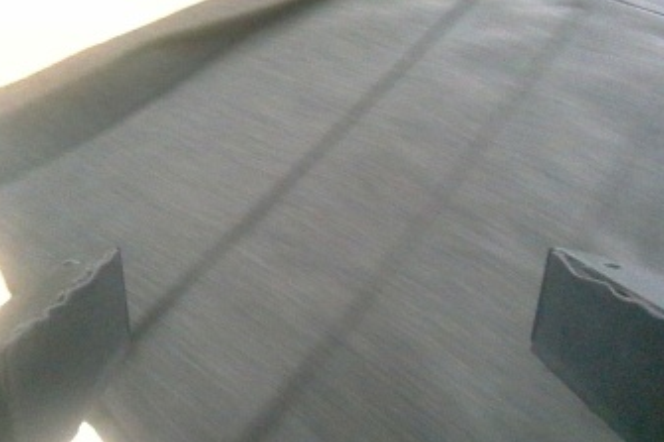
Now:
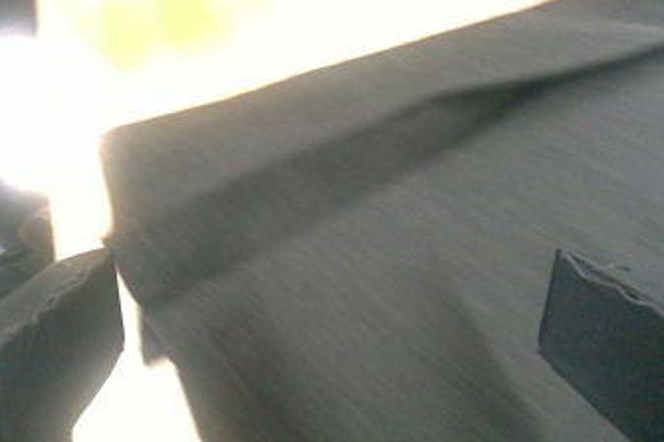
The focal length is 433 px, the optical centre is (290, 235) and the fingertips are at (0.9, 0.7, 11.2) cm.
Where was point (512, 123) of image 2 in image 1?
[223, 56]
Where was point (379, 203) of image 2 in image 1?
[130, 122]
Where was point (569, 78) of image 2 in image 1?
[260, 22]
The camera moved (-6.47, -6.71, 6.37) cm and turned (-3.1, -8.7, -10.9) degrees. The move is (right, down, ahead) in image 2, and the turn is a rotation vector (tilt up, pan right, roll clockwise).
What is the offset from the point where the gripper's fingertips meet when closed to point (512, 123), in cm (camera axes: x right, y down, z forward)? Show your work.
In image 1: (223, 56)
Lens distortion: small
Without the rotation = (223, 56) rotated by (3.1, 8.7, 10.9) degrees = (326, 26)
Shift in x = 326 - 512 = -186 px
Pixels from centre = 326 - 290 = 36 px
Depth = (focal length * move right - pixels from centre * move ahead) / shift = (433 * (-6.47) - 36 * 6.37) / (-186) = (-2801.51 - 229.32) / (-186) = -3030.83 / (-186) = 16.3 cm
Right of the camera = (x - centre x) * depth / focal length = (512 - 290) * 16.3 / 433 = 8.4 cm
Down from the camera = (y - centre y) * depth / focal length = (123 - 235) * 16.3 / 433 = -4.2 cm
Offset = (right, down, depth) - fingertips = (8.4, -4.2, 16.3) - (0.9, 0.7, 11.2) = (7.5, -4.9, 5.1) cm
Between the fingers? no
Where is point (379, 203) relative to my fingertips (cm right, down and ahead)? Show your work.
In image 1: (130, 122)
Lens distortion: small
Without the rotation = (130, 122) rotated by (3.1, 8.7, 10.9) degrees = (224, 80)
Shift in x = 224 - 379 = -155 px
Pixels from centre = 224 - 290 = -66 px
Depth = (focal length * move right - pixels from centre * move ahead) / shift = (433 * (-6.47) - (-66) * 6.37) / (-155) = (-2801.51 - (-420.42)) / (-155) = -2381.09 / (-155) = 15.4 cm
Right of the camera = (x - centre x) * depth / focal length = (379 - 290) * 15.4 / 433 = 3.2 cm
Down from the camera = (y - centre y) * depth / focal length = (203 - 235) * 15.4 / 433 = -1.1 cm
Offset = (right, down, depth) - fingertips = (3.2, -1.1, 15.4) - (0.9, 0.7, 11.2) = (2.3, -1.8, 4.2) cm
Between the fingers? no
